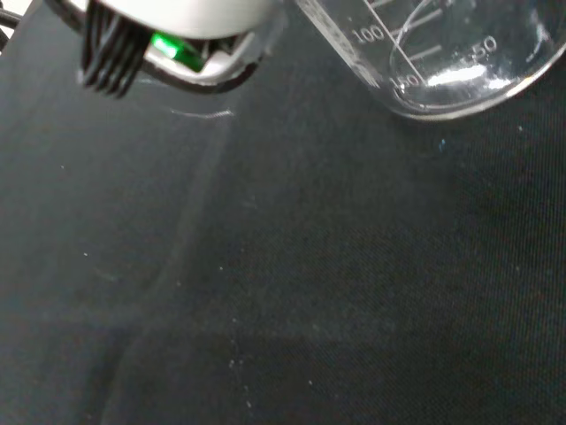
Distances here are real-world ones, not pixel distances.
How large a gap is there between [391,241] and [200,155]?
0.114 metres

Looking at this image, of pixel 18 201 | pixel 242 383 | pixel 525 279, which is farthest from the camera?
pixel 18 201

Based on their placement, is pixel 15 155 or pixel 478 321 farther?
pixel 15 155

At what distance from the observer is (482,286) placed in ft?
0.408

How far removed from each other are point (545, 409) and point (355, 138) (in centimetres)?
9.7

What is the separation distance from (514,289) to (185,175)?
0.499ft

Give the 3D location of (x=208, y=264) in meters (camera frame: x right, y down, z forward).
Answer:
(-0.028, 0.018, 0.195)

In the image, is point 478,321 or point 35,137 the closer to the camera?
point 478,321

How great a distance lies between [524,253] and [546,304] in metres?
0.013

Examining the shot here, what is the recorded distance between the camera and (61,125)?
1.229ft

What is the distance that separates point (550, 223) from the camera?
0.396 feet

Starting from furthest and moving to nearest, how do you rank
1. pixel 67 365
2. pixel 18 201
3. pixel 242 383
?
pixel 18 201 → pixel 67 365 → pixel 242 383

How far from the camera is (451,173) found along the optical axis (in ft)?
0.472

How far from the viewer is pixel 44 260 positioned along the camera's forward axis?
288 mm

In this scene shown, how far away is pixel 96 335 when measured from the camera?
221mm

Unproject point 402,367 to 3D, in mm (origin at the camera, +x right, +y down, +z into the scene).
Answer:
(28, 36, 128)

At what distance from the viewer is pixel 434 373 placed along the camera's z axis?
0.401 ft

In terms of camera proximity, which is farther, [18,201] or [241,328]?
[18,201]

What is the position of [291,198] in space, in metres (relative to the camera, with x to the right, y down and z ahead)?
(0.002, -0.005, 0.182)

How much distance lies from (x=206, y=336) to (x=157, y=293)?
38 mm

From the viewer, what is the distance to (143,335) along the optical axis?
20.0 centimetres

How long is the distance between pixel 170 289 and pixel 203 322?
0.091 ft

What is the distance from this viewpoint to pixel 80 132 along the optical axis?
343 millimetres
